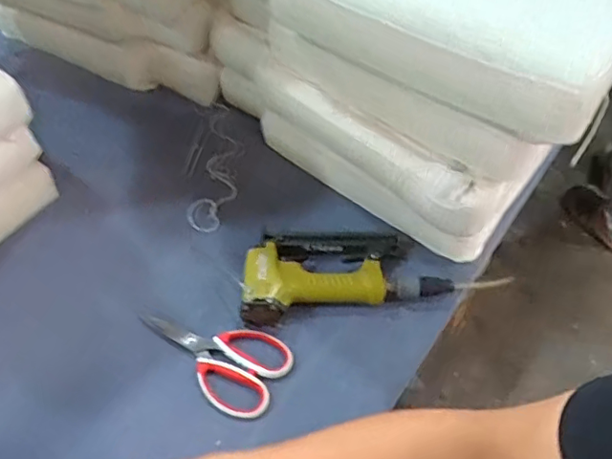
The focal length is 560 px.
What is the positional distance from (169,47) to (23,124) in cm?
30.0

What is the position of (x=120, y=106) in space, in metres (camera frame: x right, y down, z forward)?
(-0.316, -0.209, 0.948)

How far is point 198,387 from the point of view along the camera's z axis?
61.0 cm

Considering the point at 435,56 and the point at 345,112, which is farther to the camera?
the point at 345,112

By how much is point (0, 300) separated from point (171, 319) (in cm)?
22.5

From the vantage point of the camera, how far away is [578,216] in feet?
5.43

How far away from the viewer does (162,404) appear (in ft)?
1.96

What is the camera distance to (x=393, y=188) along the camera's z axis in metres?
0.66

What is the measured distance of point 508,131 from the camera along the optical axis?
0.52 m

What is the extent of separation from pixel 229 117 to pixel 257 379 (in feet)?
1.55

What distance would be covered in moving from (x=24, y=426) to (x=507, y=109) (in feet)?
1.88

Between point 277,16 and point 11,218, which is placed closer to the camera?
point 277,16

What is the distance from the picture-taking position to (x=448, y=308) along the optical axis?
676 millimetres

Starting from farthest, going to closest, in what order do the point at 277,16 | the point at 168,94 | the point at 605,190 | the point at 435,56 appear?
the point at 605,190 → the point at 168,94 → the point at 277,16 → the point at 435,56

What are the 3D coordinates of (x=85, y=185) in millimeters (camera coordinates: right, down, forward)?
(-331, -65, 838)

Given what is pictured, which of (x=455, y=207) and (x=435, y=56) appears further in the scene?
(x=455, y=207)

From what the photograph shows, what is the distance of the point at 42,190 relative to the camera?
77.9 cm

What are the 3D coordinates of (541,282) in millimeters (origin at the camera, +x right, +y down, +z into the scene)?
(648, 146, 1536)

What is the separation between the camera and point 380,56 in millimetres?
557

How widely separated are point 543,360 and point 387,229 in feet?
2.89

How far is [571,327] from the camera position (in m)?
1.46

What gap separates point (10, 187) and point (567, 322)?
1337 mm

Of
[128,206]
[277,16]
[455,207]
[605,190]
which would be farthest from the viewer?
[605,190]
